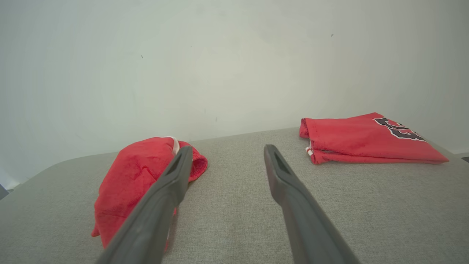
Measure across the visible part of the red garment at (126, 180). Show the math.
True size ≈ 15.7 cm
Opposite edges: (95, 220), (162, 137)
Size in pixels = sqrt((162 - 95)^2 + (220 - 137)^2) = 107 px
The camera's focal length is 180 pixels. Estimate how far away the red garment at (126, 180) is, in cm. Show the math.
Depth = focal length * true size / size in pixels = 180 * 15.7 / 107 = 26.4 cm
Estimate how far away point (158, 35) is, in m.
0.527
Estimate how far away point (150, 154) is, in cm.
26.2
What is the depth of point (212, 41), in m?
0.527
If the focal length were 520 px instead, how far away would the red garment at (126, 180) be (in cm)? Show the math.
Depth = focal length * true size / size in pixels = 520 * 15.7 / 107 = 76.3 cm
